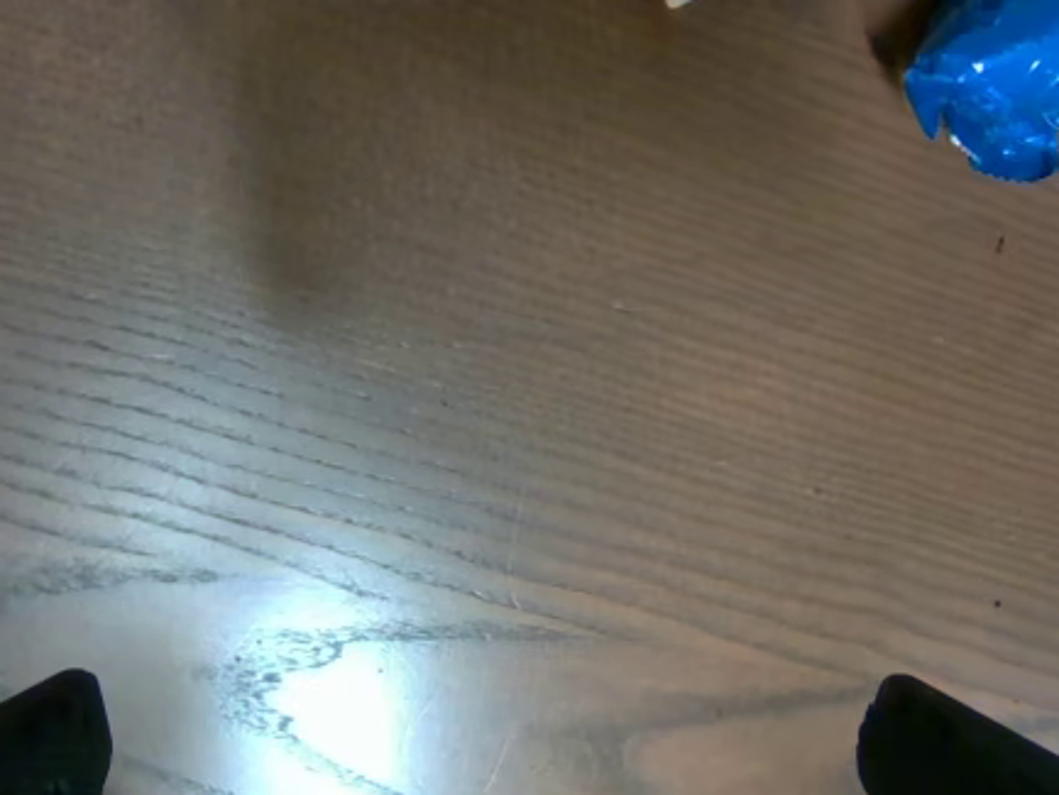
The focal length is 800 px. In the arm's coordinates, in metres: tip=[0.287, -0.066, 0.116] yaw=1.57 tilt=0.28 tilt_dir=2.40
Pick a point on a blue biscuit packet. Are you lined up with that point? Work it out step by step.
Blue biscuit packet: at (1021, 52)
Going straight down, the gripper lands at: (387, 444)
Error right in the picture ≈ 0.146 m
Error up in the picture ≈ 0.098 m
Picture right, in the arm's axes = (cos(yaw), sin(yaw)) = (cos(1.57), sin(1.57)) = (0.001, 1.000)
Picture up, in the arm's axes = (-sin(yaw), cos(yaw)) = (-1.000, 0.001)
Move = error right · picture right + error up · picture up = 0.146 · (0.001, 1.000) + 0.098 · (-1.000, 0.001) = (-0.098, 0.146) m
Target = tip + move = (0.287, -0.066) + (-0.098, 0.146) = (0.189, 0.080) m
Distance to move = √((-0.098)² + 0.146²) = 0.176 m
Lined up (within 0.02 m)? 0.176 ≥ 0.02, so no
